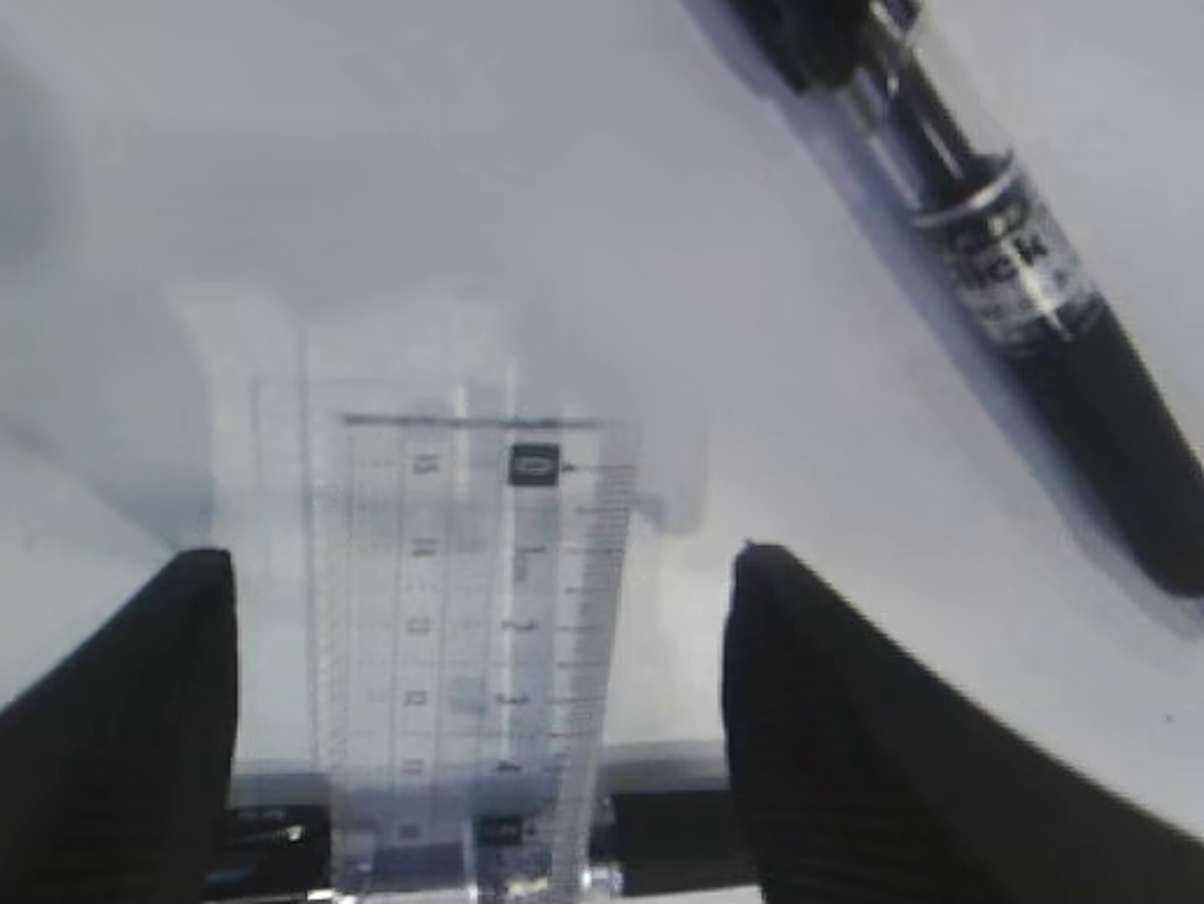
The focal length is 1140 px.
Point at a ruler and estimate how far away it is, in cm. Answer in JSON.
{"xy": [471, 523], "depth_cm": 13.5}
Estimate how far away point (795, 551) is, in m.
0.14
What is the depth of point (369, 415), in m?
0.13
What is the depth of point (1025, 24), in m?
0.12
